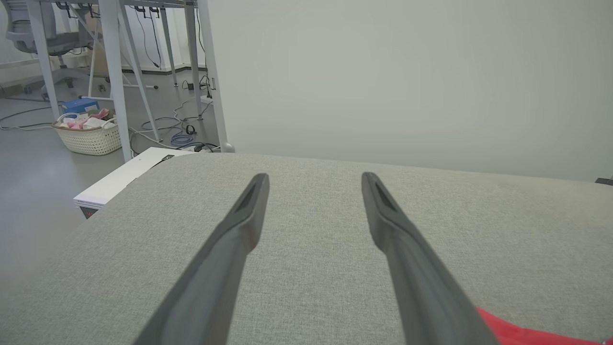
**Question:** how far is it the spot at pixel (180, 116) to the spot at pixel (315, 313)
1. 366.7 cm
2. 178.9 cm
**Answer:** 2.

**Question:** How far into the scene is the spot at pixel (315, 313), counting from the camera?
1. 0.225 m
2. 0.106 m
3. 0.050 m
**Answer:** 1.

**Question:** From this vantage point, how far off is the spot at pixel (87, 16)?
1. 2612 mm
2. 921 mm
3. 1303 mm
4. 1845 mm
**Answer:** 4.

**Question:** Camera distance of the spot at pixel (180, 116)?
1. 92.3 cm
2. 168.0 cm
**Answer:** 2.

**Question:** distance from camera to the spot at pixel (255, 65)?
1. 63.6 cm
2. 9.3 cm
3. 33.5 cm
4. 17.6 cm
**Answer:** 1.

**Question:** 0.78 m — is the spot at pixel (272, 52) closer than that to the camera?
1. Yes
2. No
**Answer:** 1.

